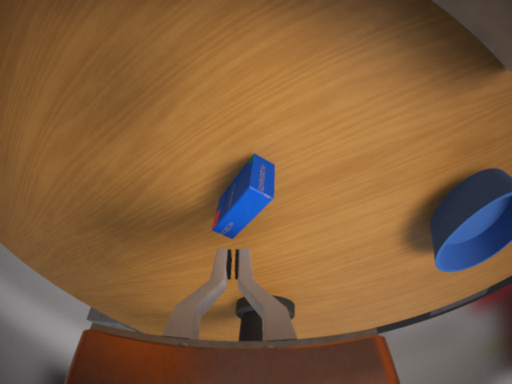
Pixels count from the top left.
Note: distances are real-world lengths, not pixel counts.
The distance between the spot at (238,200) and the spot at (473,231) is 25.4 cm.
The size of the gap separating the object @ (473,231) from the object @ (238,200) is 14.8 cm.
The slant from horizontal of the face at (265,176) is 90 degrees.
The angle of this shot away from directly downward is 44 degrees.
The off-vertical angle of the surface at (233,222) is 90 degrees.
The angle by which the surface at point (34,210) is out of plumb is 90 degrees.
